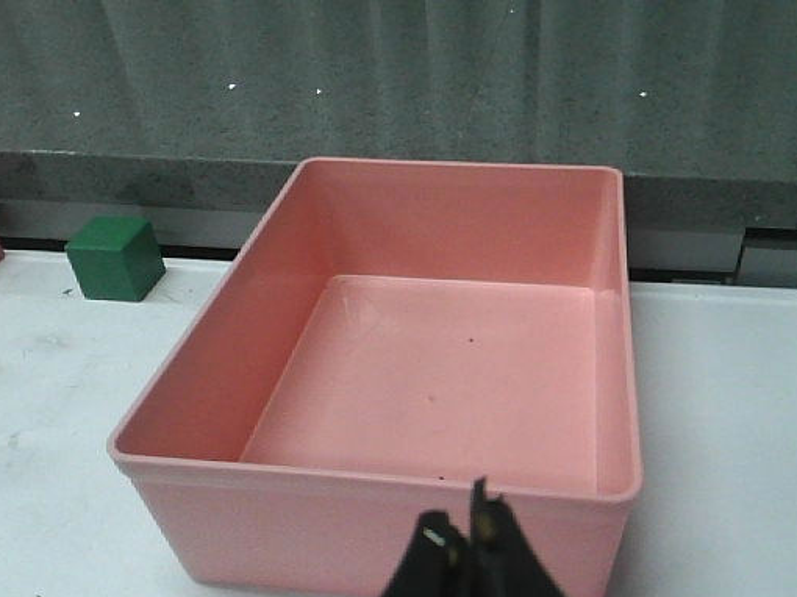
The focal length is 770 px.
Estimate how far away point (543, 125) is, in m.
0.639
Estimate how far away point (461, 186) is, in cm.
57.4
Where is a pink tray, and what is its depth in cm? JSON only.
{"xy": [414, 335], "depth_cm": 57.2}
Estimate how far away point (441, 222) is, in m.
0.594
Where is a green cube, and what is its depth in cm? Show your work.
Location: (116, 257)
Edge pixels: (101, 215), (129, 300)
Size in pixels = sqrt((129 - 101)^2 + (300 - 215)^2) = 89 px
Real size: about 7.4 cm
Distance from the camera = focal length * real size / size in pixels = 770 * 7.4 / 89 = 64.0 cm
